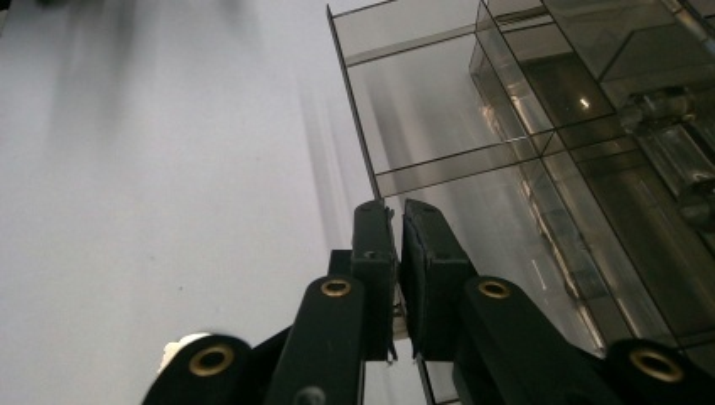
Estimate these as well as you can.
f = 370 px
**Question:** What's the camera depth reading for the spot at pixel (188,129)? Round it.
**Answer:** ~8 inches

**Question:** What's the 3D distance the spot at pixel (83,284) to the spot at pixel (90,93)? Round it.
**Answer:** ~5 inches

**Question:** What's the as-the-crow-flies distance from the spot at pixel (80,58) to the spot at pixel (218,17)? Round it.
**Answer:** ~4 inches

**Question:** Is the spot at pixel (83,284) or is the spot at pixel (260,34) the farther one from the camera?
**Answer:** the spot at pixel (260,34)

